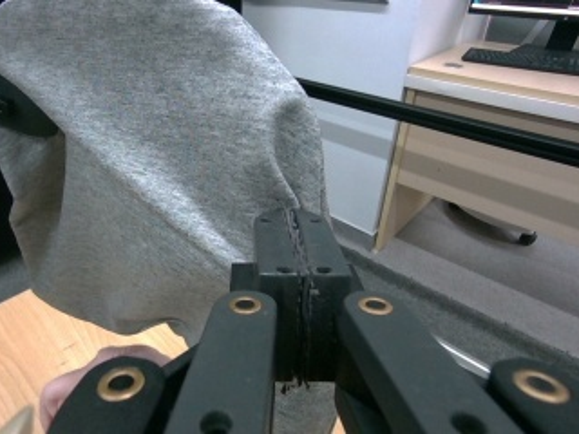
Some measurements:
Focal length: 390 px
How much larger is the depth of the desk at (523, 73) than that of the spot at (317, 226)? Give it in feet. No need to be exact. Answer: 4 ft
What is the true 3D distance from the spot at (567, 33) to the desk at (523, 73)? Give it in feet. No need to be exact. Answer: 1 ft
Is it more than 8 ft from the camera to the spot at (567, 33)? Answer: no
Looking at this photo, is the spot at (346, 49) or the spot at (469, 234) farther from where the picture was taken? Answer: the spot at (469, 234)
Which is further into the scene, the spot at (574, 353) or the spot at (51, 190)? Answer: the spot at (574, 353)
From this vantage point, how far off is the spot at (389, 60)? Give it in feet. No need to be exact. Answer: 4 ft
